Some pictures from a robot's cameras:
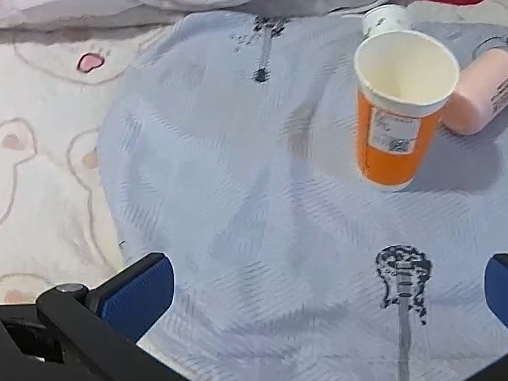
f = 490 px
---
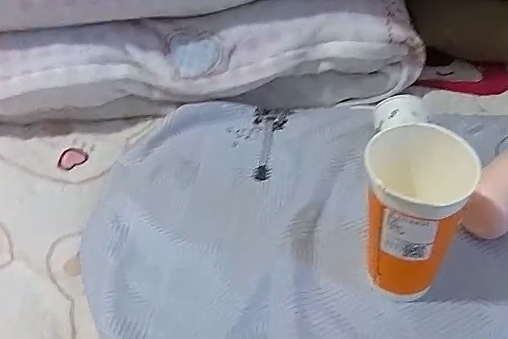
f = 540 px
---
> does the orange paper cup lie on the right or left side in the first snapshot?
right
